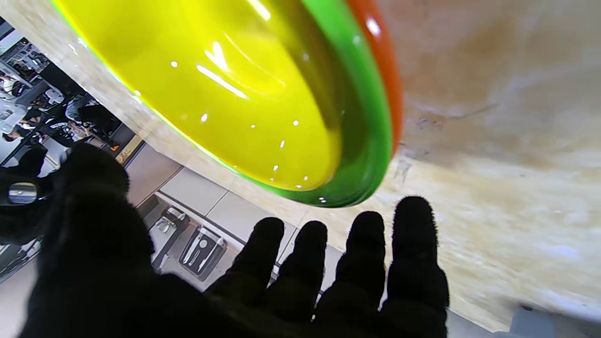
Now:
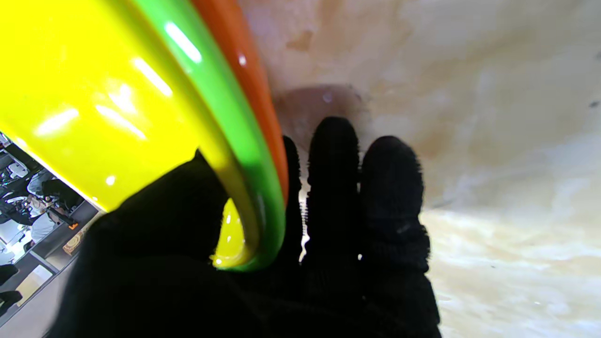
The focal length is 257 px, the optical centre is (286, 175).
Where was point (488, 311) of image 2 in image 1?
[506, 221]
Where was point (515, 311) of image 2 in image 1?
[534, 220]
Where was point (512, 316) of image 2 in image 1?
[530, 225]
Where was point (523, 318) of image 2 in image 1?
[540, 226]
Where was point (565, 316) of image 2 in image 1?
[582, 224]
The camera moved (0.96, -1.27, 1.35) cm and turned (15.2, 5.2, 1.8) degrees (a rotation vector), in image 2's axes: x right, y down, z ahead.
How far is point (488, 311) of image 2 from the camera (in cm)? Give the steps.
In image 1: (506, 221)
Lens distortion: small
Without the rotation = (506, 221) rotated by (-15.2, -5.2, -1.8) degrees = (486, 283)
Disparity in y = 283 - 311 = -28 px
Pixels from centre = 283 - 175 = 108 px
Depth = (focal length * move down - pixels from centre * move ahead) / disparity = (257 * (-1.27) - 108 * 1.35) / (-28) = (-326.39 - 145.8) / (-28) = -472.19 / (-28) = 16.9 cm
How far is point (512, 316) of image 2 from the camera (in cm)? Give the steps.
In image 1: (530, 225)
Lens distortion: small
Without the rotation = (530, 225) rotated by (-15.2, -5.2, -1.8) degrees = (509, 286)
Disparity in y = 286 - 316 = -30 px
Pixels from centre = 286 - 175 = 111 px
Depth = (focal length * move down - pixels from centre * move ahead) / disparity = (257 * (-1.27) - 111 * 1.35) / (-30) = (-326.39 - 149.85) / (-30) = -476.24 / (-30) = 15.9 cm
